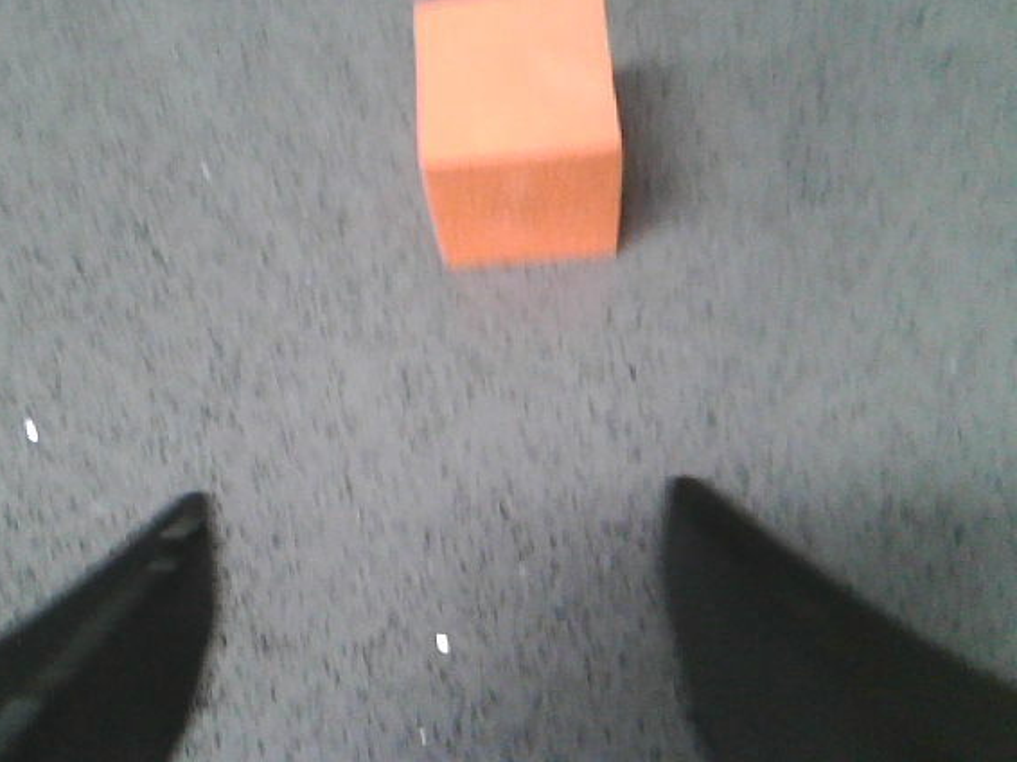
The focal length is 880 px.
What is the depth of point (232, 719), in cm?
24.8
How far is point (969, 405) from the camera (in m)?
0.261
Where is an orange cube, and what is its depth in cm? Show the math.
Pixel: (520, 133)
Opposite edges: (419, 131), (618, 115)
Size in the image = √((618 − 419)² + (131 − 115)²) = 200 px
Real size ≈ 5.8 cm
Depth = focal length × real size / size in the image = 880 × 5.8 / 200 = 25.5 cm
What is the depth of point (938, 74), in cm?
31.9
